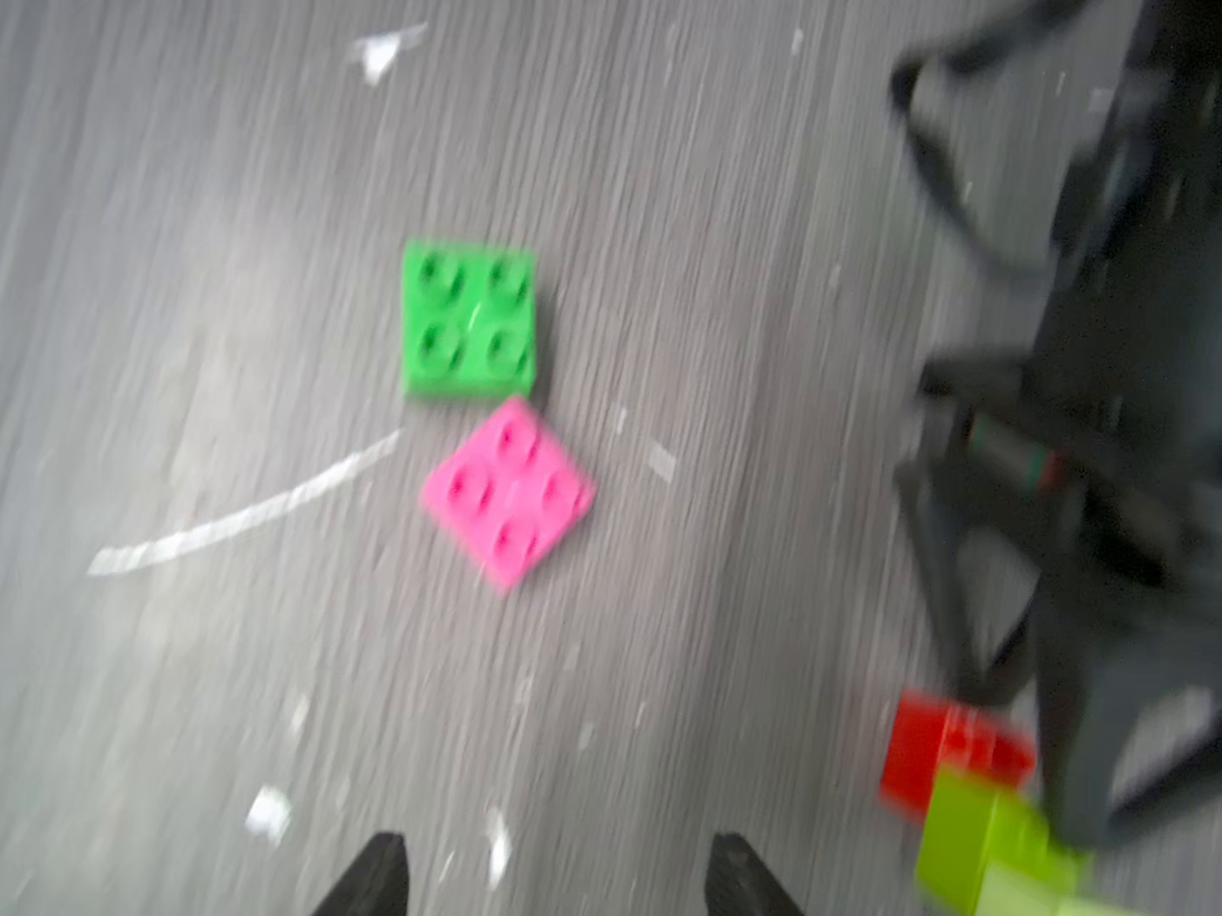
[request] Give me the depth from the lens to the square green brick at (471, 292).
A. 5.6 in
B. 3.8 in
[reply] A
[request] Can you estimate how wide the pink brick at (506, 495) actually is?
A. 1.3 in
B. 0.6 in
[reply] A
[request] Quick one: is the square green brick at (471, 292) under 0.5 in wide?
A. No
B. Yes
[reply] A
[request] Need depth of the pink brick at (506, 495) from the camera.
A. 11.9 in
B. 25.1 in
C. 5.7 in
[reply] C
